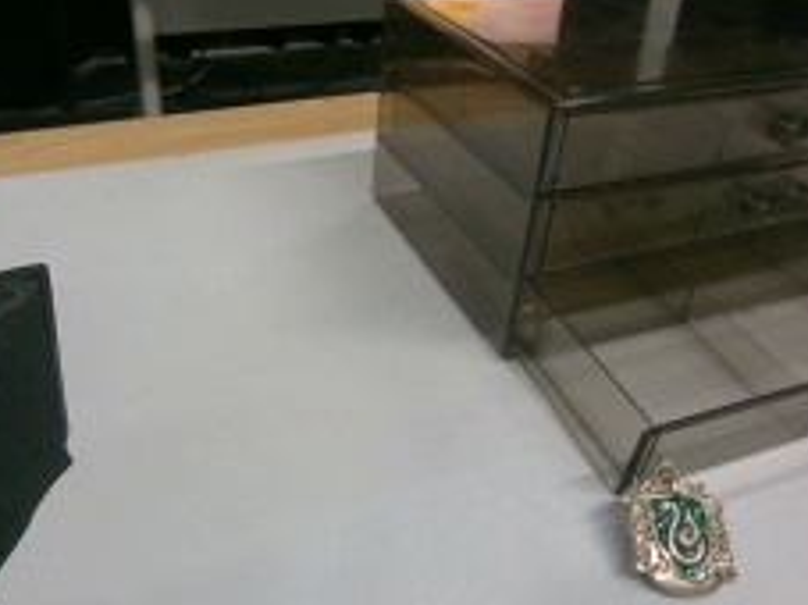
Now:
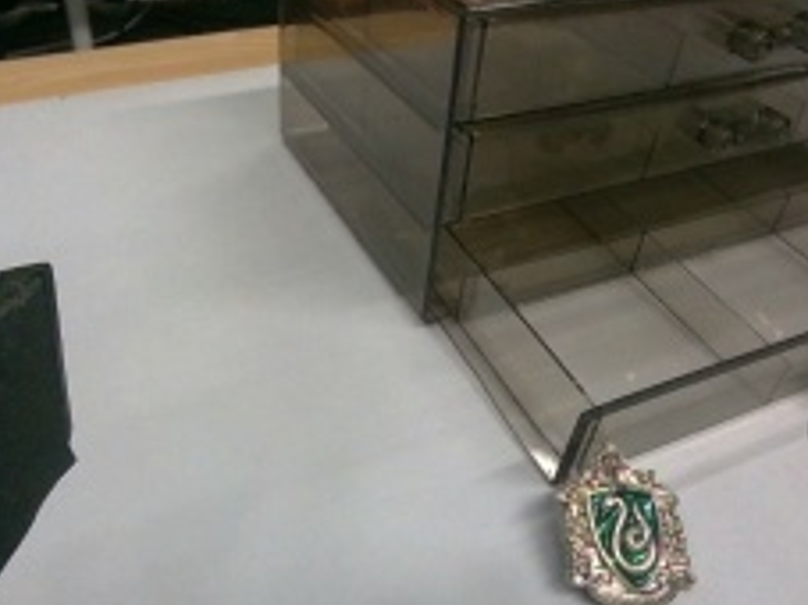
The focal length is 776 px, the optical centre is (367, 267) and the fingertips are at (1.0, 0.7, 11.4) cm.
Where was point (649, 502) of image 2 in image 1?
[699, 508]
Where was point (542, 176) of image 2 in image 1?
[603, 236]
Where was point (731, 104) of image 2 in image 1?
[771, 181]
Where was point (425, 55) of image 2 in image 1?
[513, 134]
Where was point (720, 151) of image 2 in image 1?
[761, 220]
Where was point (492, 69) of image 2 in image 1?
[571, 150]
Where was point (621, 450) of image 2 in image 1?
[675, 466]
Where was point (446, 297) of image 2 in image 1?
[523, 337]
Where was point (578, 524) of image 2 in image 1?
[639, 522]
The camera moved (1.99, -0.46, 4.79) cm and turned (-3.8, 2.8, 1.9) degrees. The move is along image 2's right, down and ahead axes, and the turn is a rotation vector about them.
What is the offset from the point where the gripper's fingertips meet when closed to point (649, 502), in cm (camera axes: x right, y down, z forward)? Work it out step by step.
Same point in image 1: (699, 508)
Lens distortion: small
Without the rotation = (699, 508) rotated by (3.8, -2.8, -1.9) degrees = (656, 439)
Disparity in y = 439 − 502 = -63 px
Pixels from centre = 439 − 267 = 172 px
Depth = (focal length × move down − pixels from centre × move ahead) / disparity = (776 × (-0.46) − 172 × 4.79) / (-63) = (-356.96 − 823.88) / (-63) = -1180.84 / (-63) = 18.7 cm
Right of the camera = (x − centre x) × depth / focal length = (649 − 367) × 18.7 / 776 = 6.8 cm
Down from the camera = (y − centre y) × depth / focal length = (502 − 267) × 18.7 / 776 = 5.7 cm
From the fingertips = (right, down, depth) − fingertips = (6.8, 5.7, 18.7) − (1.0, 0.7, 11.4) = (5.8, 5.0, 7.3) cm
Between the fingers? no
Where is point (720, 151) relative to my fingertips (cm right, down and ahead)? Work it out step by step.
Same point in image 1: (761, 220)
Lens distortion: small
Without the rotation = (761, 220) rotated by (3.8, -2.8, -1.9) degrees = (714, 158)
Disparity in y = 158 − 151 = 7 px, too small to triangulate
Estimated depth ≈ 26.2 cm
Right of the camera = (x − centre x) × depth / focal length = (720 − 367) × 26.2 / 776 = 11.9 cm
Down from the camera = (y − centre y) × depth / focal length = (151 − 267) × 26.2 / 776 = -3.9 cm
From the fingertips = (right, down, depth) − fingertips = (11.9, -3.9, 26.2) − (1.0, 0.7, 11.4) = (10.9, -4.6, 14.8) cm
Between the fingers? no
